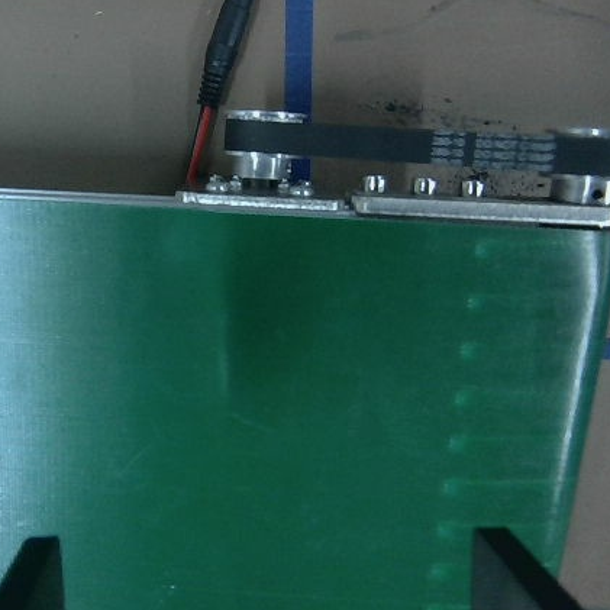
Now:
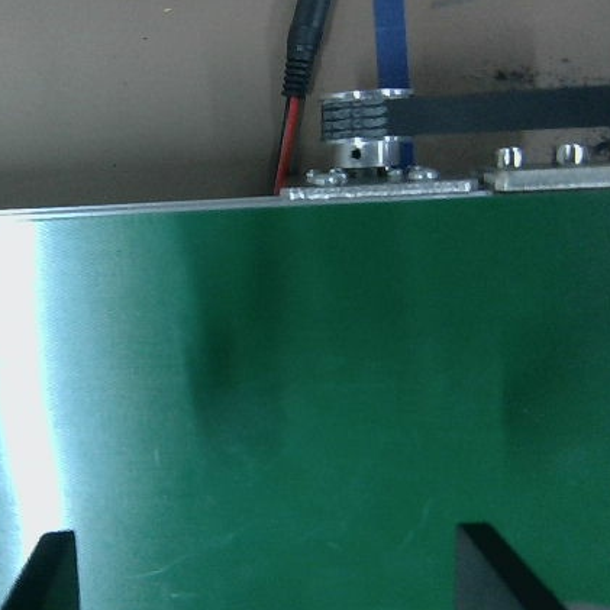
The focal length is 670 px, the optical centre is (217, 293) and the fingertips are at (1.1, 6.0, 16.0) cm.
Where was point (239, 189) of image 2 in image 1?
[152, 183]
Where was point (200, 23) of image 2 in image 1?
[128, 29]
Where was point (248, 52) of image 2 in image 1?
[170, 60]
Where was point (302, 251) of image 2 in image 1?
[191, 248]
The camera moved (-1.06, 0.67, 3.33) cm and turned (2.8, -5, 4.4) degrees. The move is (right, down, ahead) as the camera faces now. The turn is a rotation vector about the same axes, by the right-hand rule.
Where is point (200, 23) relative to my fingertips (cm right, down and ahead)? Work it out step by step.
Same point in image 1: (128, 29)
Lens distortion: small
With the camera's turn undone = (128, 29) rotated by (-2.8, 5, -4.4) degrees = (170, 73)
Shift in y = 73 − 23 = 50 px
Pixels from centre = 73 − 293 = -220 px
Depth = (focal length × move down − pixels from centre × move ahead) ÷ shift = (670 × 0.67 − (-220) × 3.33) ÷ 50 = (448.9 − (-732.6)) ÷ 50 = 1181.5 ÷ 50 = 23.6 cm
Right of the camera = (x − centre x) × depth ÷ focal length = (200 − 217) × 23.6 ÷ 670 = -0.6 cm
Down from the camera = (y − centre y) × depth ÷ focal length = (23 − 293) × 23.6 ÷ 670 = -9.5 cm
Offset = (right, down, depth) − fingertips = (-0.6, -9.5, 23.6) − (1.1, 6.0, 16.0) = (-1.7, -15.5, 7.6) cm
Would closing now pinch that exact spot? no
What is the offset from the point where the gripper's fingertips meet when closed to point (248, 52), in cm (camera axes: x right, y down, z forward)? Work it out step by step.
Same point in image 1: (170, 60)
Lens distortion: small
With the camera's turn undone = (170, 60) rotated by (-2.8, 5, -4.4) degrees = (213, 99)
Shift in y = 99 − 52 = 47 px
Pixels from centre = 99 − 293 = -194 px
Depth = (focal length × move down − pixels from centre × move ahead) ÷ shift = (670 × 0.67 − (-194) × 3.33) ÷ 47 = (448.9 − (-646.02)) ÷ 47 = 1094.92 ÷ 47 = 23.3 cm
Right of the camera = (x − centre x) × depth ÷ focal length = (248 − 217) × 23.3 ÷ 670 = 1.1 cm
Down from the camera = (y − centre y) × depth ÷ focal length = (52 − 293) × 23.3 ÷ 670 = -8.4 cm
Offset = (right, down, depth) − fingertips = (1.1, -8.4, 23.3) − (1.1, 6.0, 16.0) = (0.0, -14.4, 7.3) cm
Would closing now pinch that exact spot? no
